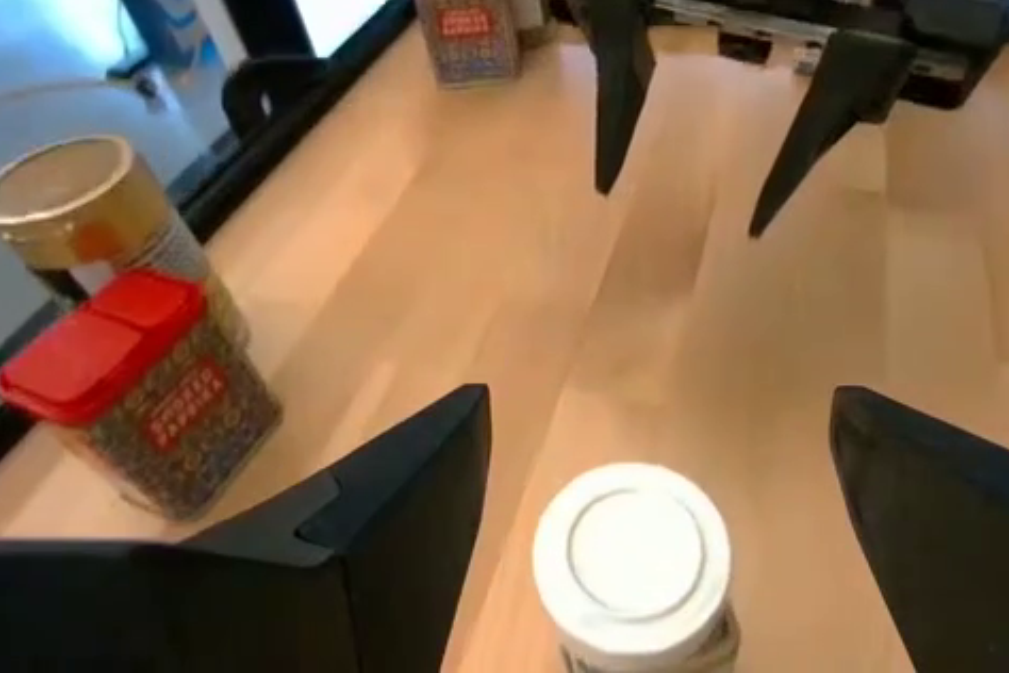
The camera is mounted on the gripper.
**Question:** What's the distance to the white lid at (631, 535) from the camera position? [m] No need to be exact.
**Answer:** about 0.15 m

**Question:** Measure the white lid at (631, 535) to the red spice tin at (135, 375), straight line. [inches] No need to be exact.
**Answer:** about 8 in

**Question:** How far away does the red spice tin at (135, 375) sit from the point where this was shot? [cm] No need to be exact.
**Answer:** about 24 cm

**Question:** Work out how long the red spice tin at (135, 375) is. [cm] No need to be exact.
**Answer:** about 9 cm

